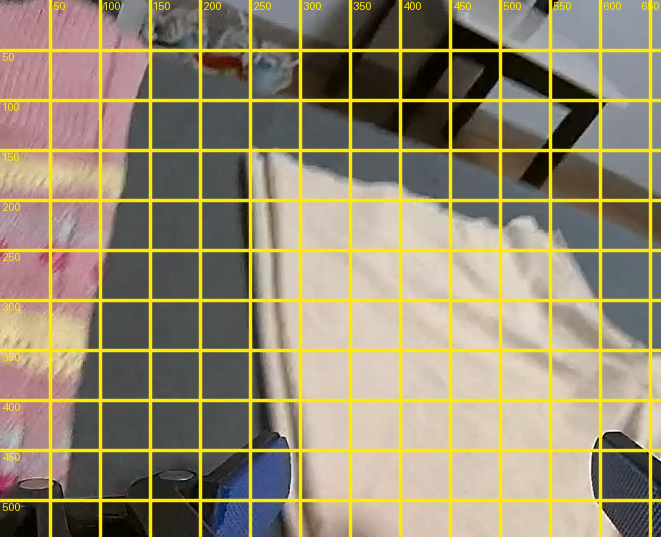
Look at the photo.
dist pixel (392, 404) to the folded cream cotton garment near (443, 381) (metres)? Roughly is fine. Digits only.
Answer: 0.03
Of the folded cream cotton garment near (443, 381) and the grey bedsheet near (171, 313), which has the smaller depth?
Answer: grey bedsheet
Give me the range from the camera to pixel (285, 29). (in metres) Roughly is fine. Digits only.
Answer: 1.42
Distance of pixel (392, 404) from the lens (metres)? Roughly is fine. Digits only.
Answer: 0.22
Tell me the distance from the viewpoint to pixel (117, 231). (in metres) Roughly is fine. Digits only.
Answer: 0.22
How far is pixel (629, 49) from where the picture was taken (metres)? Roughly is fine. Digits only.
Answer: 1.50
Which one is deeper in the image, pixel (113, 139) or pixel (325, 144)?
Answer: pixel (325, 144)
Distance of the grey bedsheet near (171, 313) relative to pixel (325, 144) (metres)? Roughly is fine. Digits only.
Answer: 0.14
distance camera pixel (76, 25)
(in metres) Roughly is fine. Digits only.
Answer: 0.16
